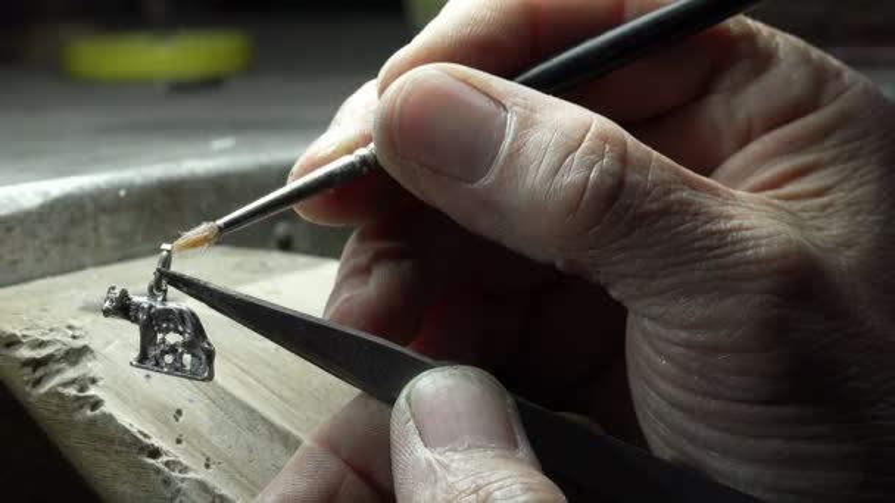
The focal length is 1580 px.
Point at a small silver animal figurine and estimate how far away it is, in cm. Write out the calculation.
Pixel: (164, 330)
Edge pixels: (114, 286), (205, 380)
Size in the image = sqrt((205 - 114)^2 + (380 - 286)^2) = 131 px
True size: about 1.9 cm
Distance from the camera = focal length * true size / size in the image = 1580 * 1.9 / 131 = 22.9 cm
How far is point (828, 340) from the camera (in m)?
0.222
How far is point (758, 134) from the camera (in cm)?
25.5
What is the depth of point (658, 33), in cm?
23.8
